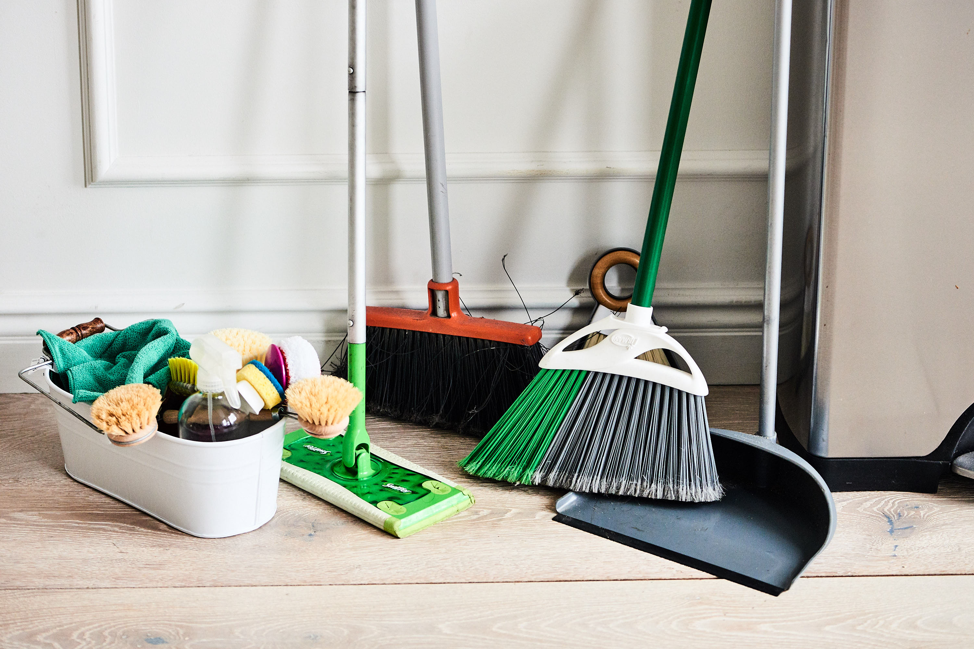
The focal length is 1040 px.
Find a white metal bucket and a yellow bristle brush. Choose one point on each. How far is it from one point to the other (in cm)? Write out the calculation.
White metal bucket: at (177, 474), depth ~ 120.9 cm
Yellow bristle brush: at (323, 404), depth ~ 117.6 cm
Difference in the image plane ~ 19.5 cm
Depth difference = 120.9 - 117.6 = 3.3 cm
Total distance = sqrt(difference in the image plane**2 + depth difference**2) = sqrt(19.5**2 + 3.3**2) = 19.8 cm
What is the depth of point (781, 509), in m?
1.287
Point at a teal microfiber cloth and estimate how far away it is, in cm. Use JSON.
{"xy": [117, 358], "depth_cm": 138.4}
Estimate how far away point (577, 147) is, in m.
1.653
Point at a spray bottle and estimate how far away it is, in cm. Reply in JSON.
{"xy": [213, 394], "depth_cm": 118.6}
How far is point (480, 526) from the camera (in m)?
1.274
